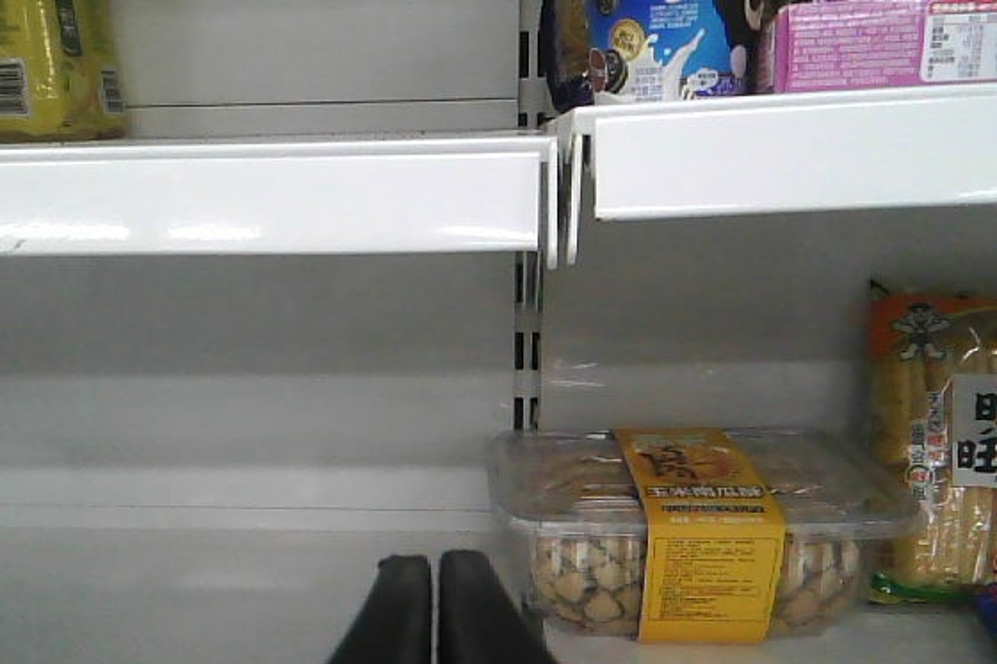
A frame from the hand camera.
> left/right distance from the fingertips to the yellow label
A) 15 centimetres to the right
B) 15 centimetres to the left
A) 15 centimetres to the right
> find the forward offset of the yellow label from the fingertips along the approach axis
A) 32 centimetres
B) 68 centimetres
A) 32 centimetres
